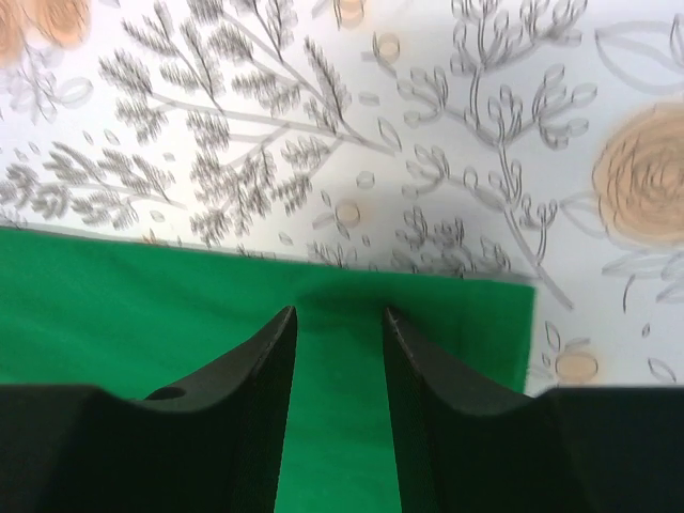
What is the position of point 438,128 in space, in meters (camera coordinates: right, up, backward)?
(0.030, 0.042, -0.132)

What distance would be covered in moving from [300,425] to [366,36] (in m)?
0.15

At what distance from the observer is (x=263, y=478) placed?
3.49 inches

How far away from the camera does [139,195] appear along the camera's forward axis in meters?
0.18

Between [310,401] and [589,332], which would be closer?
[589,332]

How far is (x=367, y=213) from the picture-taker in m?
0.15

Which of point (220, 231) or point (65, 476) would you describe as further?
point (220, 231)

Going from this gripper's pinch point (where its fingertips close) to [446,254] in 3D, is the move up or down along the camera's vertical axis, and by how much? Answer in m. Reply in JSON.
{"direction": "up", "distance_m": 0.021}

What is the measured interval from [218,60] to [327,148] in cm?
5.1

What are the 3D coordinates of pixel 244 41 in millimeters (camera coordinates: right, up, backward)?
(-34, 76, -143)

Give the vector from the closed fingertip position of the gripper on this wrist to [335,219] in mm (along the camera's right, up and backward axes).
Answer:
(-1, 34, -4)

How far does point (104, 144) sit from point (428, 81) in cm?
13.6

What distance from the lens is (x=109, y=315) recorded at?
0.20m

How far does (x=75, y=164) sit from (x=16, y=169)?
3.9 centimetres

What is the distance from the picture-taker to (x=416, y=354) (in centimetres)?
9.8

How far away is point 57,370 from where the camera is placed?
0.23 metres

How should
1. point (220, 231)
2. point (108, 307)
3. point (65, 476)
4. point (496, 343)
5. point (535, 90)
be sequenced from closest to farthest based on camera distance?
1. point (65, 476)
2. point (535, 90)
3. point (496, 343)
4. point (220, 231)
5. point (108, 307)

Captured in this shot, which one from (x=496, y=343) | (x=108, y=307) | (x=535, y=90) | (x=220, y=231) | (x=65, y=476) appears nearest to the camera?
(x=65, y=476)

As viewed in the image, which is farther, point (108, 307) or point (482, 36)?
point (108, 307)

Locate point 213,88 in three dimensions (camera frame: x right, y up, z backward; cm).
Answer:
(-4.7, 6.3, -15.3)

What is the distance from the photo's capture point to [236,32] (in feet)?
0.47

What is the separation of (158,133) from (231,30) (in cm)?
5.0

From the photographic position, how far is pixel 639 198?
12.0cm

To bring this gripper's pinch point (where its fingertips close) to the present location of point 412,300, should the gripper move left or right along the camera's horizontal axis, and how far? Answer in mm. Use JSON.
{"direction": "right", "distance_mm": 26}

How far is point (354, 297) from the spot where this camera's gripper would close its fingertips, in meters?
0.01

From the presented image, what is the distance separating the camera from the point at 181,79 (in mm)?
156

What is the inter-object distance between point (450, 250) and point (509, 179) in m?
0.03
